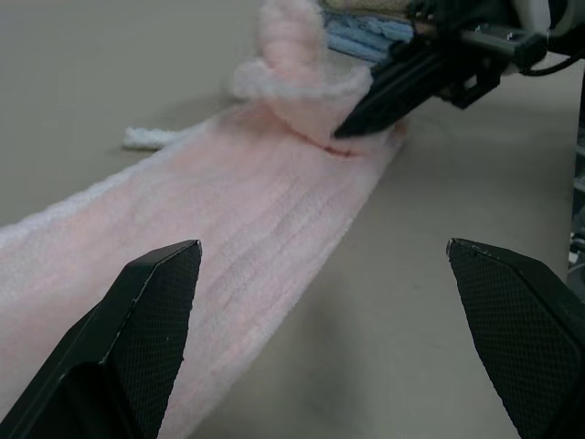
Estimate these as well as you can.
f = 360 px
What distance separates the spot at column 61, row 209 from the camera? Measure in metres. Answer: Looks like 0.170 metres.
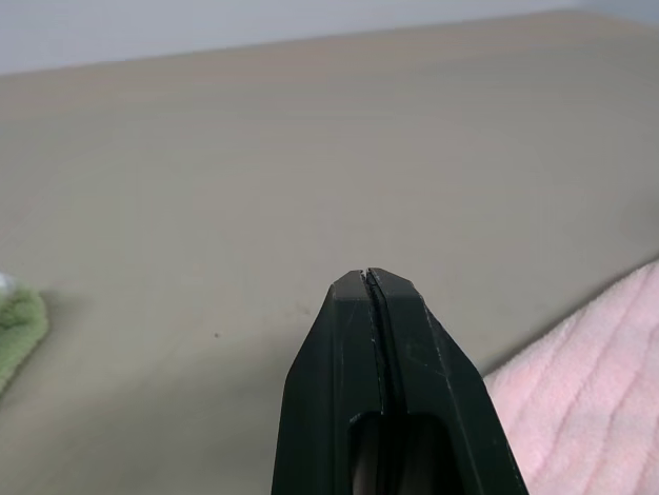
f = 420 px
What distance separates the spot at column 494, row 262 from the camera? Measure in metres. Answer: Looks like 0.217 metres.
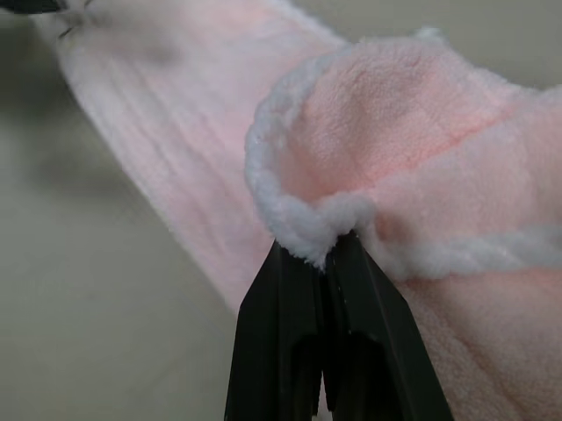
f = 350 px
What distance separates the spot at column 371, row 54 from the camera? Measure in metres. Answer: Looks like 0.097 metres.
